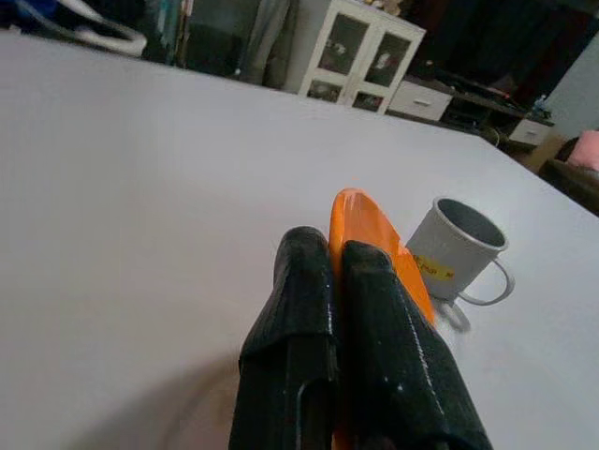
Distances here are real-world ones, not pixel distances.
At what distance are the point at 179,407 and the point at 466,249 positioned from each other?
0.865 ft

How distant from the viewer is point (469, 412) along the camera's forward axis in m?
0.061

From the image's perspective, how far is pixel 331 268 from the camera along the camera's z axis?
0.269 ft

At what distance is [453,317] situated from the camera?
1.190 ft

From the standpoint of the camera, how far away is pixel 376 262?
0.078 metres

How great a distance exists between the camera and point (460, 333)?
13.67 inches

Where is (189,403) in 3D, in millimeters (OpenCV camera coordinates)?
(-62, 98, 206)

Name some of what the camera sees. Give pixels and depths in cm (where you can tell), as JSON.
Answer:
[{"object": "mug", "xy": [459, 247], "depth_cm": 34.2}, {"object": "white cabinet", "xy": [361, 56]}, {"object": "orange plate", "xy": [371, 234]}]

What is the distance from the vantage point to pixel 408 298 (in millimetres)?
70

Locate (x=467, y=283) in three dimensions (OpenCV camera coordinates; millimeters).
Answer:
(158, 58, 365)

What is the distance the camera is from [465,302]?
0.389 meters

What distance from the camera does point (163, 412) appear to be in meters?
0.197
